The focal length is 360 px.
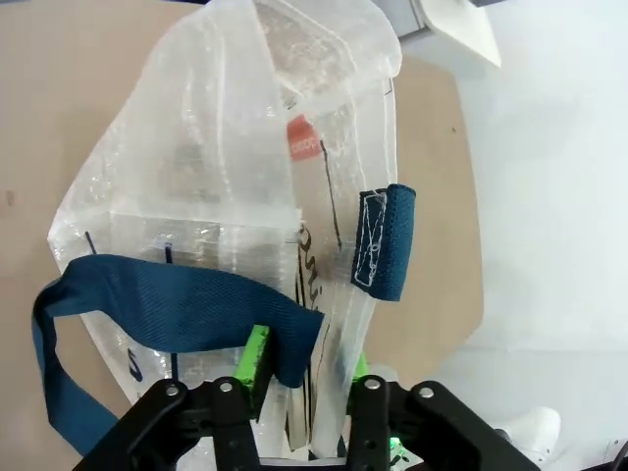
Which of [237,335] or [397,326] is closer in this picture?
[237,335]

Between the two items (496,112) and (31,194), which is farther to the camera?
(496,112)

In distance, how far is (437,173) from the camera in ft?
2.056

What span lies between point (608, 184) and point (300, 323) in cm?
135.5

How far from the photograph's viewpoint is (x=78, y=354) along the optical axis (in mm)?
250

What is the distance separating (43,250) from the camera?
23.5 cm

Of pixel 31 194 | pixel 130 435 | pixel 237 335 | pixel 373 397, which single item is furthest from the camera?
pixel 31 194

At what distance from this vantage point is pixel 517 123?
3.857 ft

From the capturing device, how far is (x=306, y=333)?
134 mm

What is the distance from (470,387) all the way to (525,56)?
1.425m

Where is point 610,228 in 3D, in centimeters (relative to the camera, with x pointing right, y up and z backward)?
(106.4, 4.3, -96.1)

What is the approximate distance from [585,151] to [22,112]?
4.856ft

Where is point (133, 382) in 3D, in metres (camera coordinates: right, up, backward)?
(-0.164, -0.129, -0.279)

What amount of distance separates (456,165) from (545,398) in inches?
46.48

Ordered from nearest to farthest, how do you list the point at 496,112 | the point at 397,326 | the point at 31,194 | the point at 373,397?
1. the point at 373,397
2. the point at 31,194
3. the point at 397,326
4. the point at 496,112

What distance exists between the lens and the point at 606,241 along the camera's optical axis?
0.976 metres

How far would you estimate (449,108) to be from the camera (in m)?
0.685

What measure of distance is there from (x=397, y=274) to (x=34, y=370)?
0.301 m

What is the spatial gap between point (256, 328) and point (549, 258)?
4.525 ft

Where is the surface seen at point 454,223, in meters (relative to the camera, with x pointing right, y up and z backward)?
(0.281, 0.034, -0.672)

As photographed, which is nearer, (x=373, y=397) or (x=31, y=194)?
(x=373, y=397)

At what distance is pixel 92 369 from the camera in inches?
10.11

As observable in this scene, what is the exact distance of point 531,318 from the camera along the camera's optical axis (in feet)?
4.040
